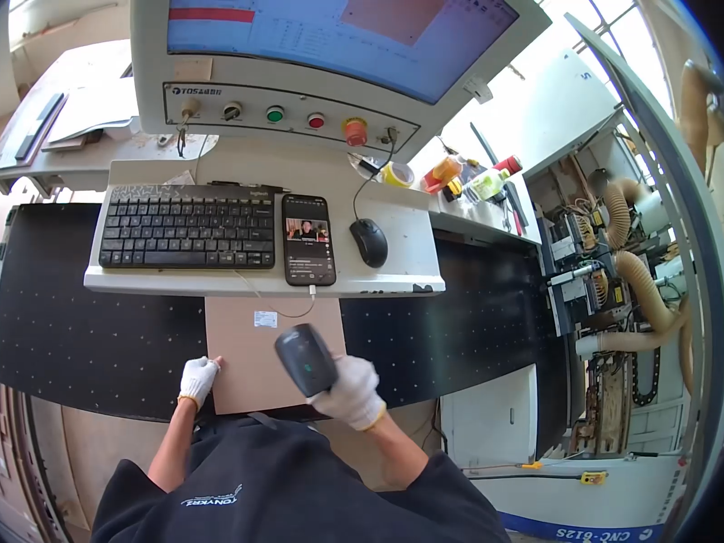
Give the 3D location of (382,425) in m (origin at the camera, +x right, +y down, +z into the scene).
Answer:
(0.037, 0.249, 0.402)

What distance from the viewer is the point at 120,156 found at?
0.43 meters

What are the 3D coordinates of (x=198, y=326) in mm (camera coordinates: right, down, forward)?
(-406, 139, 604)

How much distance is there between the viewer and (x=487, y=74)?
336 mm

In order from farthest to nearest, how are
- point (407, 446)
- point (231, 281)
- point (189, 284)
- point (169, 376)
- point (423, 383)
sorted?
point (423, 383), point (169, 376), point (407, 446), point (231, 281), point (189, 284)

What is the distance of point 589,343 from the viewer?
1.16m

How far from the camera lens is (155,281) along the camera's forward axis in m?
0.31

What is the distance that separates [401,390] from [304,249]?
1.966 feet

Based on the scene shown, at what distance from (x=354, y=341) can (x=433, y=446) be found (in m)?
1.51

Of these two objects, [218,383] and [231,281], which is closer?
[231,281]

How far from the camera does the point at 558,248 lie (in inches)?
50.66

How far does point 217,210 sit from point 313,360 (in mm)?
264

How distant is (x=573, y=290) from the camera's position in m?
1.17

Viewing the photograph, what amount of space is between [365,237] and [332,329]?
355 mm

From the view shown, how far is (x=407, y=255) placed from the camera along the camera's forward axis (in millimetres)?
543

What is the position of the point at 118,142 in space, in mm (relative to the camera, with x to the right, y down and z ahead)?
(-616, -339, 450)

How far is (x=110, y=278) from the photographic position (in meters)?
0.27

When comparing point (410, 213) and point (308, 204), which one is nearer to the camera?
point (308, 204)

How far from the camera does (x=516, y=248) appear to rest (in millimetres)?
1492

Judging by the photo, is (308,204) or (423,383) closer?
(308,204)

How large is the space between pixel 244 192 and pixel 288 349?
0.26 metres

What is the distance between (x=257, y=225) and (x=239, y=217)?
3.2 centimetres

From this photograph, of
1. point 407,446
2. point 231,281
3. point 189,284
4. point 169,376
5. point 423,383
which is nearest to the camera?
point 189,284
